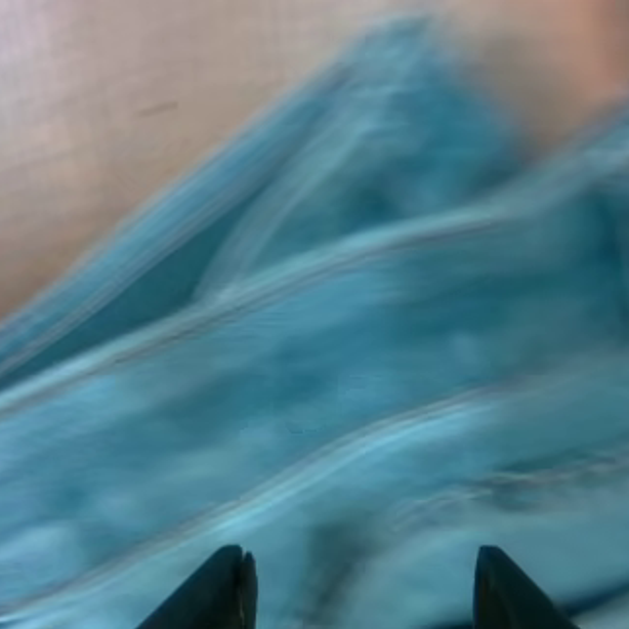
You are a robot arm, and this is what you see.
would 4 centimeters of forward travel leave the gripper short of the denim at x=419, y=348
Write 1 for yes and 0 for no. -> 1
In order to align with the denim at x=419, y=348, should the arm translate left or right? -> Right.
